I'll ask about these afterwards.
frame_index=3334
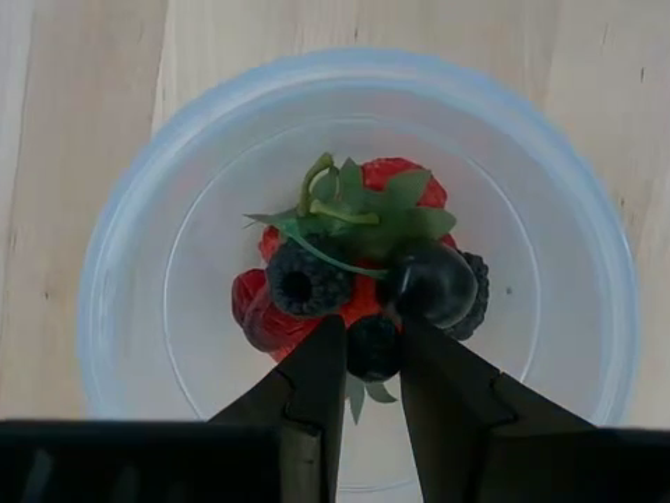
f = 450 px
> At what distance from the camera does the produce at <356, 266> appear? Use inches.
The produce at <356, 266> appears at a camera distance of 4.6 inches.
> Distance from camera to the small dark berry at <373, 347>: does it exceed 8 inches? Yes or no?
no
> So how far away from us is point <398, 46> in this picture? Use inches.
Point <398, 46> has a depth from the camera of 6.5 inches.
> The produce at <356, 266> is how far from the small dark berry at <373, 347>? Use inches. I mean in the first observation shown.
The distance from the small dark berry at <373, 347> to the produce at <356, 266> is 0.9 inches.
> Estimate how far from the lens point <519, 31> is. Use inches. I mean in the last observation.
Point <519, 31> lies at roughly 6.5 inches from the camera.
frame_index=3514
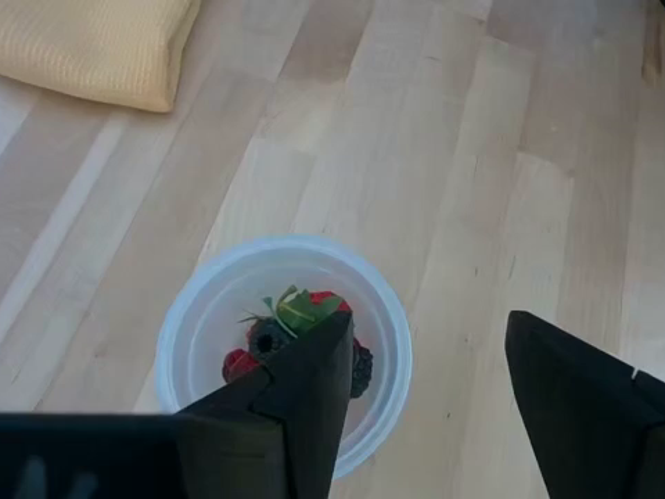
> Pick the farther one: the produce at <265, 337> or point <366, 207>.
Between the produce at <265, 337> and point <366, 207>, the greater distance from the camera belongs to point <366, 207>.
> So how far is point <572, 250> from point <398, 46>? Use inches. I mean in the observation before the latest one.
The real-world distance between point <572, 250> and point <398, 46> is approximately 3.9 inches.
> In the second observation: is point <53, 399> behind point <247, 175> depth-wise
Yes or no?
no
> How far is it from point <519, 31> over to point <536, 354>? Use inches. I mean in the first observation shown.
Point <519, 31> and point <536, 354> are 4.8 inches apart.
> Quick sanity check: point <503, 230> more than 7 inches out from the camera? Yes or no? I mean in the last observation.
yes
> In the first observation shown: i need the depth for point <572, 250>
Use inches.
The z-distance from the camera to point <572, 250> is 6.7 inches.
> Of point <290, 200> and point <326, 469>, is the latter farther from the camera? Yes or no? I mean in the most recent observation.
no
